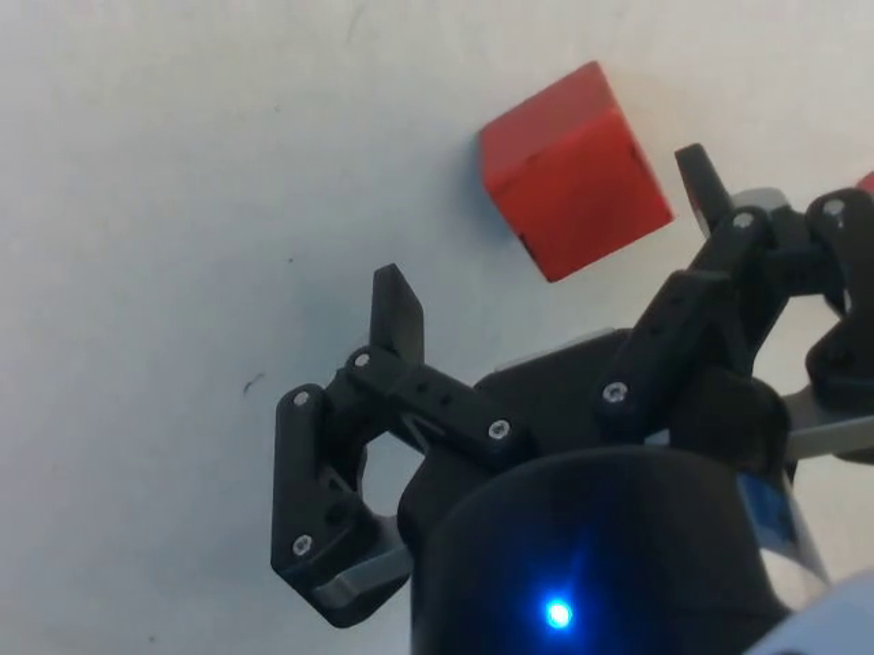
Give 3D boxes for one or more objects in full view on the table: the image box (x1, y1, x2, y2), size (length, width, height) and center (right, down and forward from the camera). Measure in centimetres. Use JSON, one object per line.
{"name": "red cube", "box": [481, 61, 672, 281], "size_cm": [4.9, 4.9, 5.0], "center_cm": [4.8, -5.8, 30.1]}

